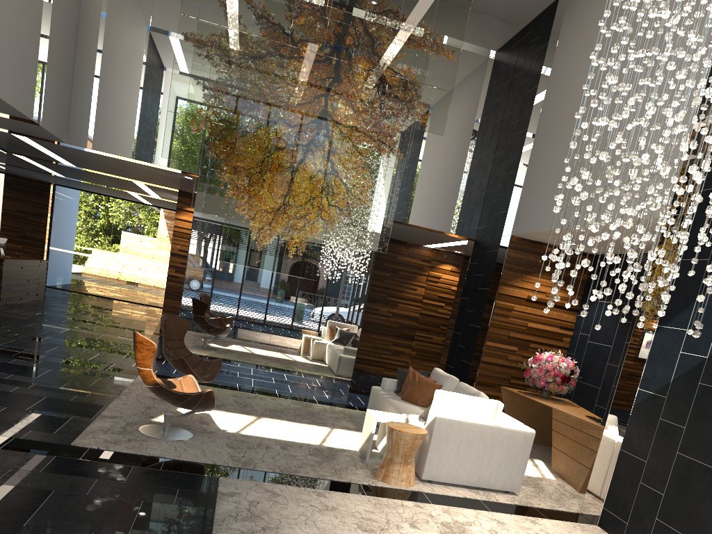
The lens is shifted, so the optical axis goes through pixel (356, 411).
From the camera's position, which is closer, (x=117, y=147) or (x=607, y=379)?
(x=607, y=379)

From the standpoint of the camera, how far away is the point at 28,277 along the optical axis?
12883mm

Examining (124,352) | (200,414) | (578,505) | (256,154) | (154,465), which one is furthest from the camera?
(124,352)

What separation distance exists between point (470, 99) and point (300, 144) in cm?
297

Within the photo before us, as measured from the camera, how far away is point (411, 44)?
7.94 metres

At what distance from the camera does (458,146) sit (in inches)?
364

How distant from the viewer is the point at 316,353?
9.58 metres

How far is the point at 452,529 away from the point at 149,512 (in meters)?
2.24

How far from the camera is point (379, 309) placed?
12562 mm

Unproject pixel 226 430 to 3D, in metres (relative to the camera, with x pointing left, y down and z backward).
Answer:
(1.32, 0.19, -6.12)

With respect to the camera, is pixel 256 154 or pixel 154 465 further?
pixel 256 154

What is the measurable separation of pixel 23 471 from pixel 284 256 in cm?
503

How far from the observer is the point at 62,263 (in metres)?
16.9

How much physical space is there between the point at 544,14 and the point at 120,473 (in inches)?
330

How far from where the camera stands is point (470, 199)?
9.46 metres

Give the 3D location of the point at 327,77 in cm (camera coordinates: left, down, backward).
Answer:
(37, -436, -784)

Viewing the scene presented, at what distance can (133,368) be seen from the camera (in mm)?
8288

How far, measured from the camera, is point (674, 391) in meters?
4.82

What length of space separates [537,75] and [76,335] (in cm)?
809

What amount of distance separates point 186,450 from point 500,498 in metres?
2.93

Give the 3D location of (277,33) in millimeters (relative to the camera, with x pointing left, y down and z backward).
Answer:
(1004, -4808, -7625)

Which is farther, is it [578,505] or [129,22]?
[129,22]

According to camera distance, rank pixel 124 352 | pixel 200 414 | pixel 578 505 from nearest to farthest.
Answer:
1. pixel 578 505
2. pixel 200 414
3. pixel 124 352
